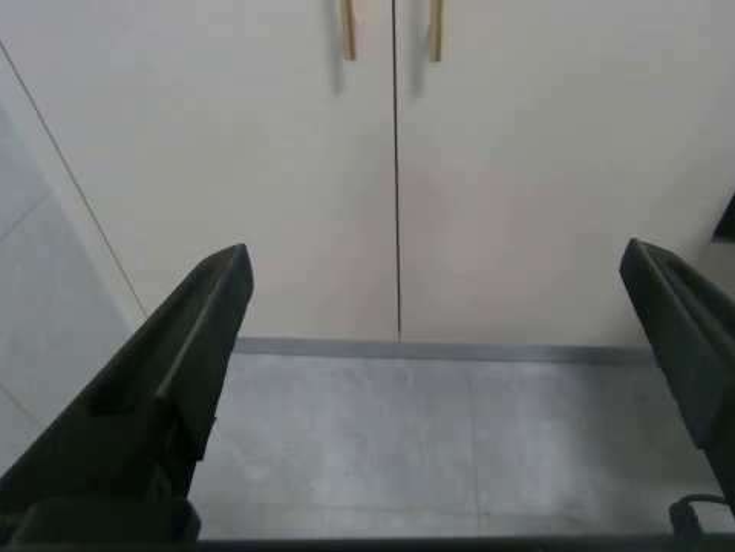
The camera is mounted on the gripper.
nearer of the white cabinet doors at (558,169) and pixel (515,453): the white cabinet doors at (558,169)
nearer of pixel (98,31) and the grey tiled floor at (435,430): pixel (98,31)
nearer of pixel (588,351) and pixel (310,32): pixel (310,32)
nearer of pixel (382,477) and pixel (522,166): pixel (522,166)
